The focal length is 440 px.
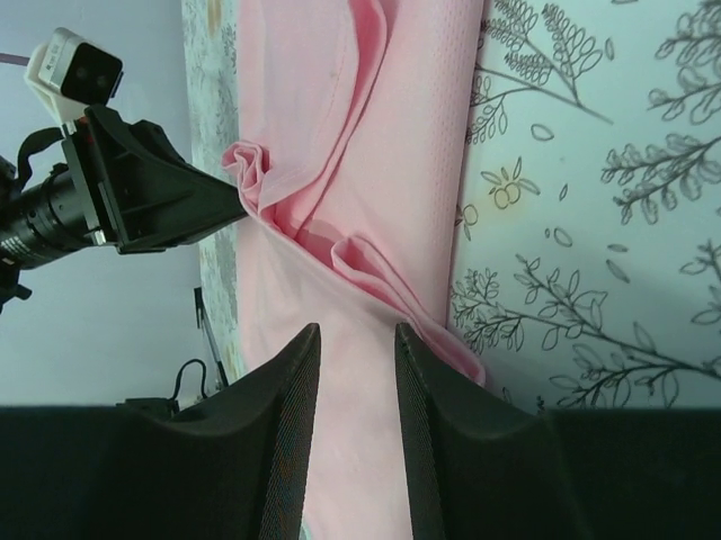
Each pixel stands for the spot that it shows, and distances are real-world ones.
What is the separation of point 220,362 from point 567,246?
668mm

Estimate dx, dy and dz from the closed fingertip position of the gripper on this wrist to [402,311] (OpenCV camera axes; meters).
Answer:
(0.015, -0.007, -0.003)

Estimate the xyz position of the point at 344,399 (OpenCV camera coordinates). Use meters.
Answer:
(-0.008, 0.057, 0.201)

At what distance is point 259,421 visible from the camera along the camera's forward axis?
0.068 metres

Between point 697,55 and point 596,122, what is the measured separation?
0.73 inches

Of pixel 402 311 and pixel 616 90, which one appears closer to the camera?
pixel 616 90

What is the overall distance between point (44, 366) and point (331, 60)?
2.851 ft

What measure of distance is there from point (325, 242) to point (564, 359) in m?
0.118

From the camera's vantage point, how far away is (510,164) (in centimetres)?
10.7

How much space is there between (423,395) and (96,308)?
0.852m

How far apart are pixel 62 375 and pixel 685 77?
978 millimetres

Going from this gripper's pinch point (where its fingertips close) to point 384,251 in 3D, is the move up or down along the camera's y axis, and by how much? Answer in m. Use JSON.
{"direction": "up", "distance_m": 0.027}

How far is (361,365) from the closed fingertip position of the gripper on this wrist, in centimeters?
3.8

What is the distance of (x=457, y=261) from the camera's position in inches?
5.10

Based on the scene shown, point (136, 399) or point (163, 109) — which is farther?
point (163, 109)

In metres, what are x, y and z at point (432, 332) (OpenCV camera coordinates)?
(0.022, 0.018, 0.136)

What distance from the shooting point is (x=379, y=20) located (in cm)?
13.5

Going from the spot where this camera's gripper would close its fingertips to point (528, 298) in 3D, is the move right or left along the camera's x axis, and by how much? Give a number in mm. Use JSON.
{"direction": "right", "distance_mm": 42}

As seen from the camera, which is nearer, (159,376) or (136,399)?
(136,399)

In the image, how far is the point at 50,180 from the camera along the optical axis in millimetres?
319

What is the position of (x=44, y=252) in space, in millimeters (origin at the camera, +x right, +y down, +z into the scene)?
(-243, -17, 336)

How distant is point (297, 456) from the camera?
0.097m

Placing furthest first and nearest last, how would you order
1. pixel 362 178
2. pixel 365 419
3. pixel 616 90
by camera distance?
pixel 365 419, pixel 362 178, pixel 616 90

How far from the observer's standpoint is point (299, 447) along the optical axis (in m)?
0.099

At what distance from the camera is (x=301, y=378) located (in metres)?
0.102

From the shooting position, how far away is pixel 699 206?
71mm

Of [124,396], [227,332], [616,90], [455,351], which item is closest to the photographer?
[616,90]
